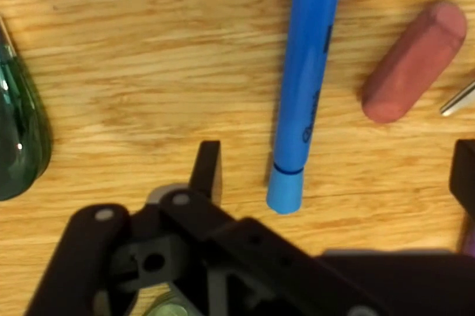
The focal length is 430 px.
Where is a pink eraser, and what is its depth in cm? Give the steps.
Location: (425, 48)
Edge pixels: (370, 118), (459, 7)
Size in the image = sqrt((459 - 370)^2 + (118 - 7)^2) = 142 px
Physical size: about 5.8 cm
Distance = focal length * physical size / size in the image = 430 * 5.8 / 142 = 17.6 cm
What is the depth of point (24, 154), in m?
0.18
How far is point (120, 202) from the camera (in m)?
0.22
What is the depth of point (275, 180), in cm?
20.2
